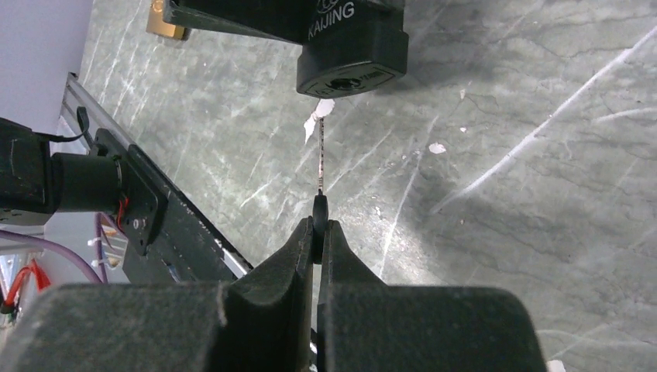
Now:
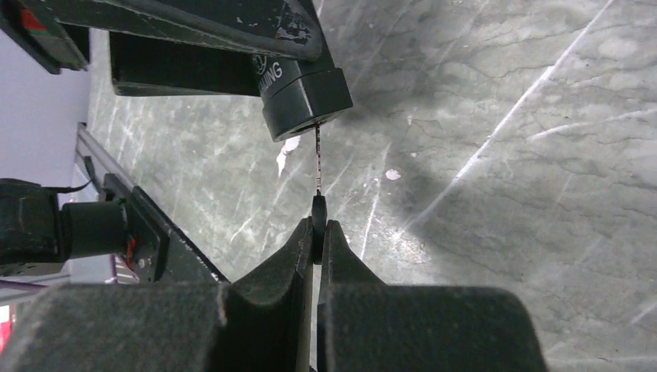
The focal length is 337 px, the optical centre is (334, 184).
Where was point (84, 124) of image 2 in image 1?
[75, 75]
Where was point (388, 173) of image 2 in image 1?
[432, 147]
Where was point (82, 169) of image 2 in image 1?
[69, 122]
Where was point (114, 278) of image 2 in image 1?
[97, 239]
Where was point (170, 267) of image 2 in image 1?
[166, 230]
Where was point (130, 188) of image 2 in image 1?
[126, 146]
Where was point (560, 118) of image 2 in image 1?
[631, 102]
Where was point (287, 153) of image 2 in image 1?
[317, 119]
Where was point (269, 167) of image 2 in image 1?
[294, 132]
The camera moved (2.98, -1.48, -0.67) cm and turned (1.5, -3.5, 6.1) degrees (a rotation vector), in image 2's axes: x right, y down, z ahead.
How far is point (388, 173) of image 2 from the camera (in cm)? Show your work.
In image 1: (432, 147)
Lens distortion: small
Corrected for the turn = (432, 147) rotated by (-1.5, 3.5, -6.1) degrees = (450, 144)
Disparity in x = 450 - 388 = 62 px
Pixels from centre = 450 - 334 = 116 px
Depth = (focal length * move right - pixels from centre * move ahead) / disparity = (337 * 2.98 - 116 * (-0.67)) / 62 = (1004.26 - (-77.72)) / 62 = 1081.98 / 62 = 17.5 cm
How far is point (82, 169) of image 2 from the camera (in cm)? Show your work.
In image 1: (69, 122)
Lens distortion: small
Corrected for the turn = (69, 122) rotated by (-1.5, 3.5, -6.1) degrees = (97, 160)
Disparity in x = 97 - 82 = 15 px
Pixels from centre = 97 - 334 = -237 px
Depth = (focal length * move right - pixels from centre * move ahead) / disparity = (337 * 2.98 - (-237) * (-0.67)) / 15 = (1004.26 - 158.79) / 15 = 845.47 / 15 = 56.4 cm
